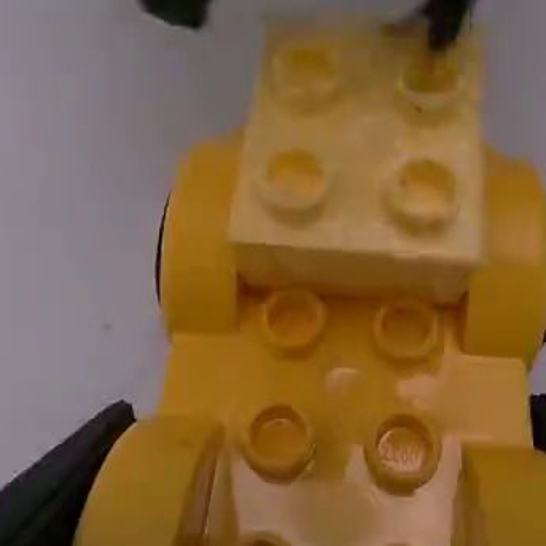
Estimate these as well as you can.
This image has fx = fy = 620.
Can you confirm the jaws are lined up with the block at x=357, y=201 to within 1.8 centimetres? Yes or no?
no
